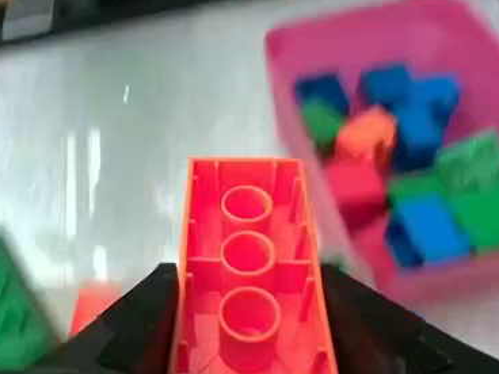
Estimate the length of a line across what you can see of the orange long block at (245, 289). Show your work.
True span ≈ 3.0 cm
Edge pixels: (179, 289), (322, 289)
Span in pixels = 322 - 179 = 143 px
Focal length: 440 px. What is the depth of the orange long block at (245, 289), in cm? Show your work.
Depth = focal length · true span / span in pixels = 440 · 3.0 / 143 = 9.2 cm
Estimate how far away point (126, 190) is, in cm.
31.6
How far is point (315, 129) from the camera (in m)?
0.273
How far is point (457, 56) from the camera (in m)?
0.278
